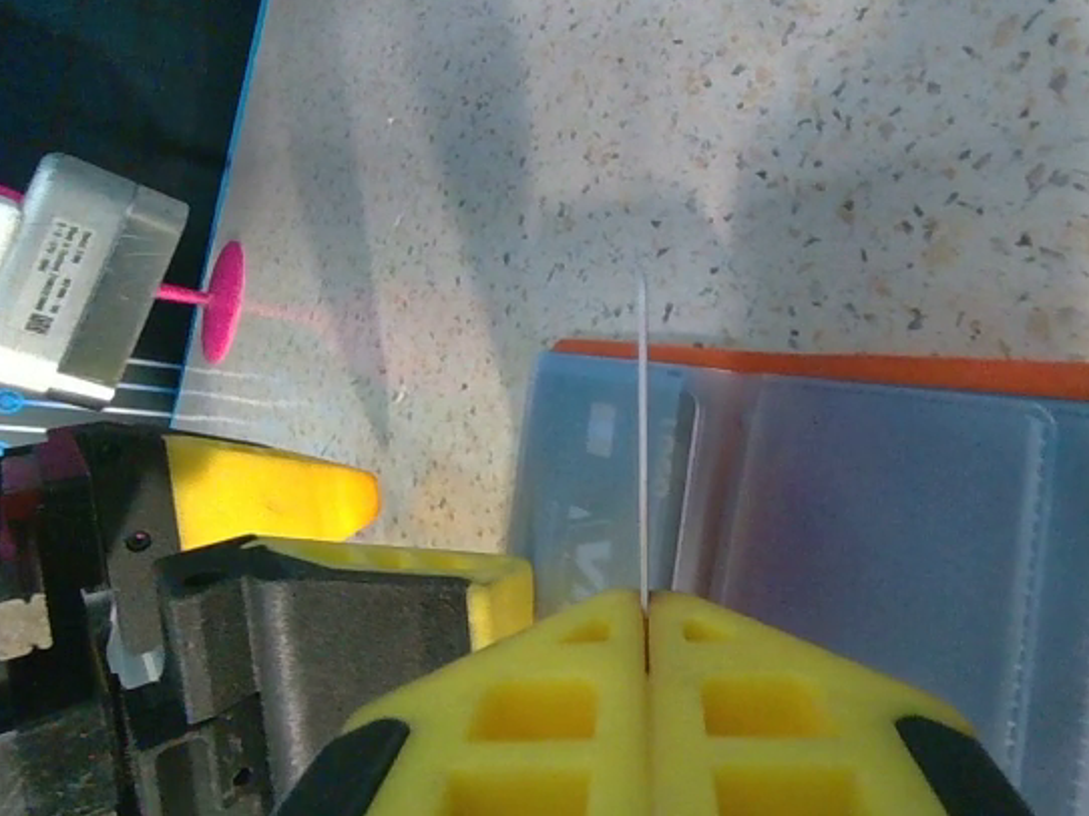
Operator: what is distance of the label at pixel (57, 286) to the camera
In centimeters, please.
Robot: That's 13.4 cm.
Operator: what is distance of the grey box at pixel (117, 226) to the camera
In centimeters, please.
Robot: That's 14.0 cm.
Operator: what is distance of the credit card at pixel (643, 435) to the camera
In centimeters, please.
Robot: That's 14.6 cm.
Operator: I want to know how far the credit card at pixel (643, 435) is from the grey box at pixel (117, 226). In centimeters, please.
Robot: Around 10.2 cm.
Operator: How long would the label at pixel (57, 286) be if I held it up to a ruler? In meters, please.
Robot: Best guess, 0.020 m.
